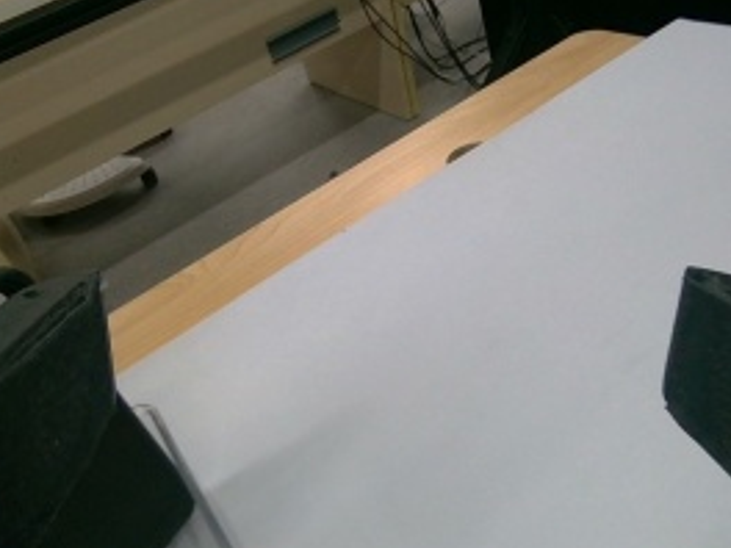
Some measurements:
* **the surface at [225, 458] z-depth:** 12.9 in
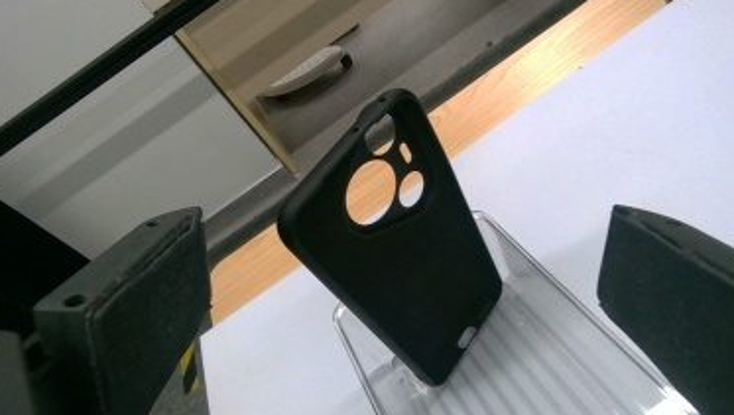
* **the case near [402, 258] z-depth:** 7.9 in
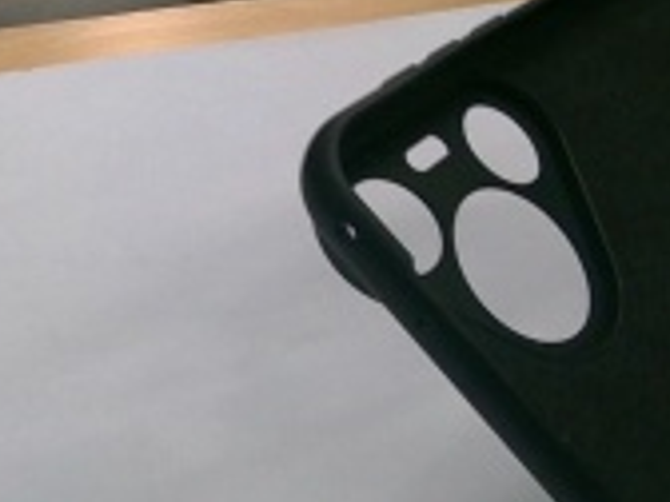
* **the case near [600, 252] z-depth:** 6.3 in
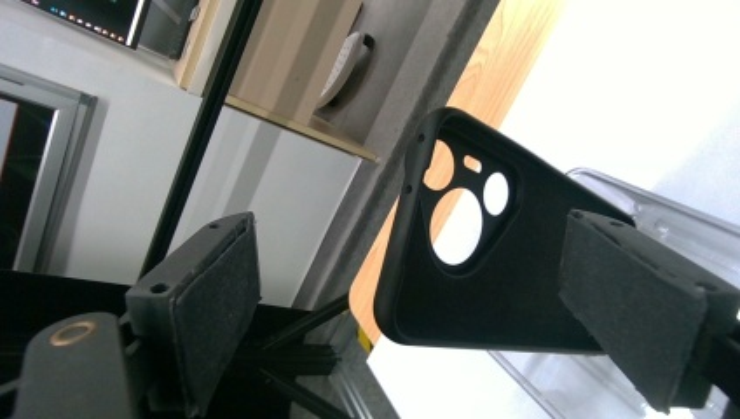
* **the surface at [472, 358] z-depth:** 11.0 in
